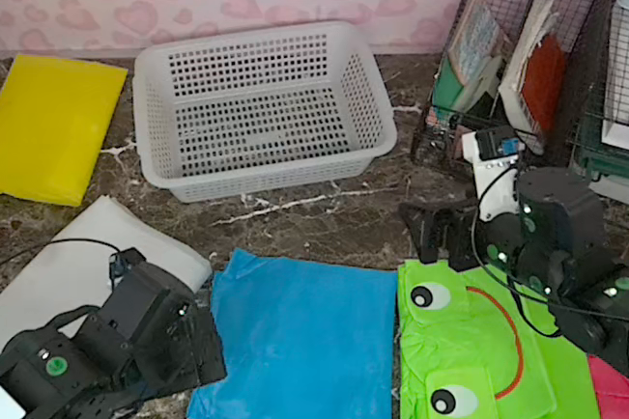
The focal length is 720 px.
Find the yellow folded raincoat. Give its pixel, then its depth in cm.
(43, 138), 111.8 cm
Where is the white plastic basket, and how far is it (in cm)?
(235, 112), 114.7 cm
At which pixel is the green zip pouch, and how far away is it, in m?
(589, 160), 0.959 m
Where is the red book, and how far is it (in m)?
(532, 89), 1.082 m
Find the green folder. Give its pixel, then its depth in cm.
(449, 90), 112.0 cm
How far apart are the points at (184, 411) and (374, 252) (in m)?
0.324
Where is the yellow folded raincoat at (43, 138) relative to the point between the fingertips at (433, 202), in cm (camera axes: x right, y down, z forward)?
-54.3, -6.3, 28.2
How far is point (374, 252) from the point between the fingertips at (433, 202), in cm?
18.7
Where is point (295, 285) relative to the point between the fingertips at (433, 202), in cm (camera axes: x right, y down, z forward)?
-15.8, 11.7, 8.9
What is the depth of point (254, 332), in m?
0.887
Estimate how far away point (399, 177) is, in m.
1.067
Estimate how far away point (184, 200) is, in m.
1.034
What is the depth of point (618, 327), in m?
0.578
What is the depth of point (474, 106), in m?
1.080
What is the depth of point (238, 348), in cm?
88.1
